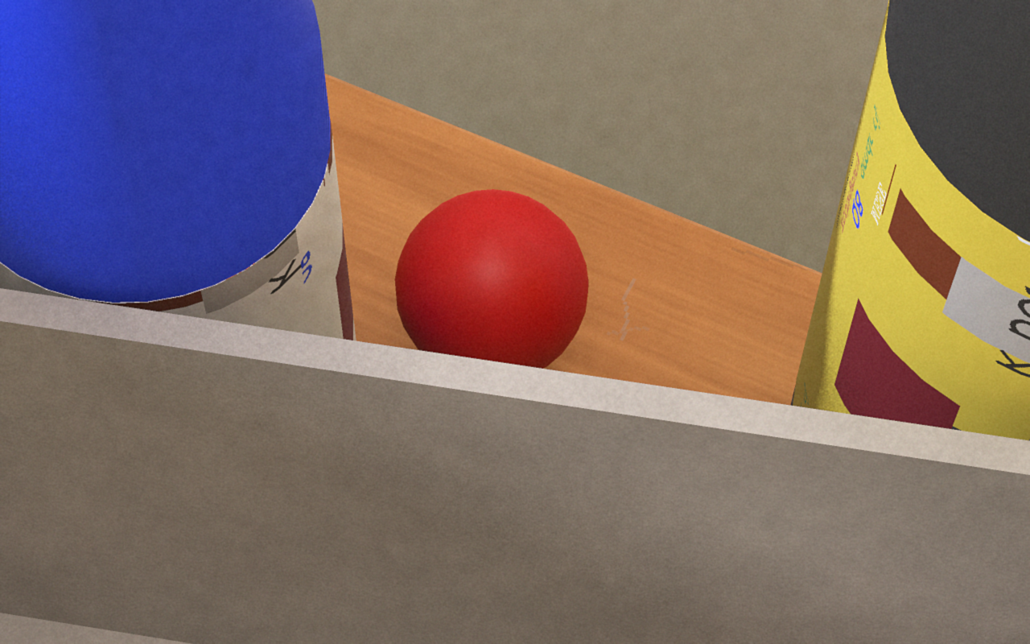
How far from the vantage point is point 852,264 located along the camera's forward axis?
0.328 meters

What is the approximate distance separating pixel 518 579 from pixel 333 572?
0.112 ft

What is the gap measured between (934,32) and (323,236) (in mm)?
109

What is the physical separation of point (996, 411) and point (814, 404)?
0.184ft

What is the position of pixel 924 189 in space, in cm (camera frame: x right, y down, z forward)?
(5.7, -1.9, 29.2)

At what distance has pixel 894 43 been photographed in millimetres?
290

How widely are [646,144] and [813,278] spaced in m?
0.475

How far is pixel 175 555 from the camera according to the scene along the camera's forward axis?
371mm

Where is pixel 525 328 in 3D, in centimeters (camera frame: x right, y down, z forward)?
(0.2, 0.1, 41.3)

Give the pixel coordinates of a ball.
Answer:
(492,280)

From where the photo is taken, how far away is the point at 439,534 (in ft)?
1.132

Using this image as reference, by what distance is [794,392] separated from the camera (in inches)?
15.48

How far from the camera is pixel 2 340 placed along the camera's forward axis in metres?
0.313

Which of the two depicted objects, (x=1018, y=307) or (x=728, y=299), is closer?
(x=1018, y=307)

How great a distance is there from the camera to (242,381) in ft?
1.021

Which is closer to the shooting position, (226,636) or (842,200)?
(842,200)

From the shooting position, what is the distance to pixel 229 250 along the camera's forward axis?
0.312 m

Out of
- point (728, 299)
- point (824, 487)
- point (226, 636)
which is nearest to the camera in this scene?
point (824, 487)
